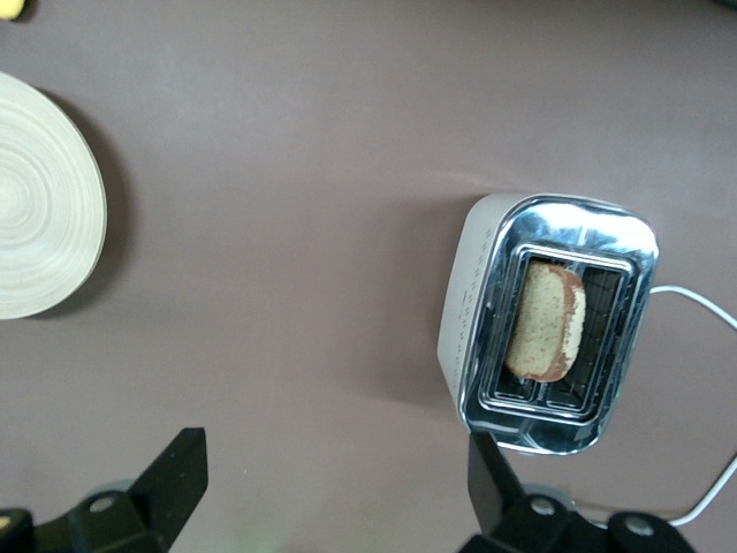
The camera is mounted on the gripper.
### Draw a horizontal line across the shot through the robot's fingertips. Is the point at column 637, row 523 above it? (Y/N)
N

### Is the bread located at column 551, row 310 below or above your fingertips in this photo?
above

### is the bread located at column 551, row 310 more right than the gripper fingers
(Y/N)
Y

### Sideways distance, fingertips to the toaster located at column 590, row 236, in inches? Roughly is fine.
8 to the right

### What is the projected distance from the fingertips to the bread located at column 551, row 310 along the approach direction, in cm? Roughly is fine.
22

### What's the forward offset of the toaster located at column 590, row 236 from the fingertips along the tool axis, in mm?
237

